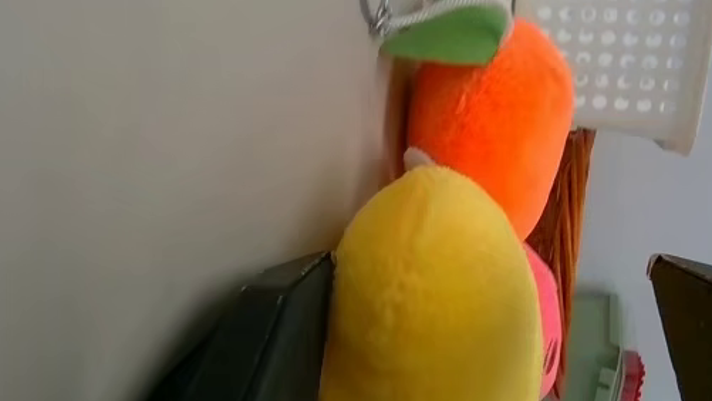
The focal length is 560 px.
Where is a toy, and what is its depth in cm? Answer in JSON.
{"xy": [432, 356], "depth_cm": 9.6}
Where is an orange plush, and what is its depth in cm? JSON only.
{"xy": [493, 121], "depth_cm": 14.8}
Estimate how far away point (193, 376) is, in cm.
6.6
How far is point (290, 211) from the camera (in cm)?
9.7
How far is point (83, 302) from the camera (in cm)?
6.1
